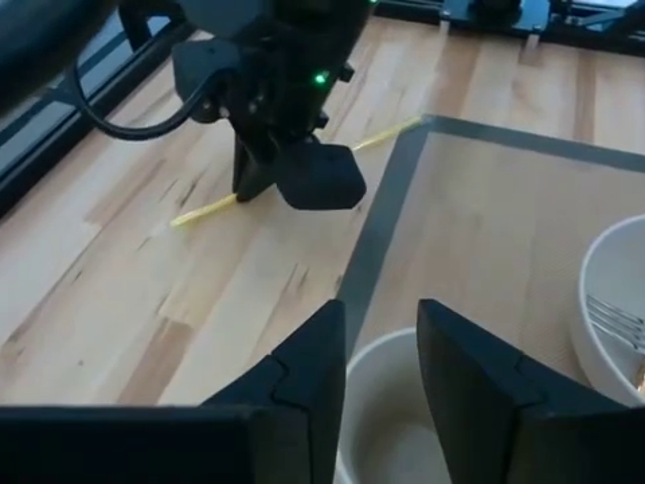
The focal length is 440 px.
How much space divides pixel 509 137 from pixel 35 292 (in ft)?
1.478

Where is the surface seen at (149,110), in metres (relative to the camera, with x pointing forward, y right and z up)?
(0.492, -0.191, 0.145)

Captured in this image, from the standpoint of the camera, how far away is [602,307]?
30.1 centimetres

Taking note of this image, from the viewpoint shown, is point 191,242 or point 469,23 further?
point 469,23

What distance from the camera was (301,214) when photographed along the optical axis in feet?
1.273

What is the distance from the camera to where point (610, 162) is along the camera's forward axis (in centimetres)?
40.3

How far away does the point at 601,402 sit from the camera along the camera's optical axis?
0.190ft

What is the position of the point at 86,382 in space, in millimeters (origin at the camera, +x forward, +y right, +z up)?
(309, -164, -98)

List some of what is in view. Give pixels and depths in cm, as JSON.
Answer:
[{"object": "thin yellow utensil", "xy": [390, 132], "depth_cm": 44.8}]

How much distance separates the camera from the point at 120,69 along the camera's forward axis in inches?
20.29

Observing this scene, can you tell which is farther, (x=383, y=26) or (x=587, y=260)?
(x=383, y=26)

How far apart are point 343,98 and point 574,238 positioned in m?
0.278

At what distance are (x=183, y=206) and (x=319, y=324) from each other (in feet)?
1.119

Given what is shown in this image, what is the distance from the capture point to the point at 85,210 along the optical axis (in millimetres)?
407

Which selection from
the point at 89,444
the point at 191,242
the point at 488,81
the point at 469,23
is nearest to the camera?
the point at 89,444

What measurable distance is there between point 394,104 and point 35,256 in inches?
14.71

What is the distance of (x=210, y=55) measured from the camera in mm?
298

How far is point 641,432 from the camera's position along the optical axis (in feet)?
0.117
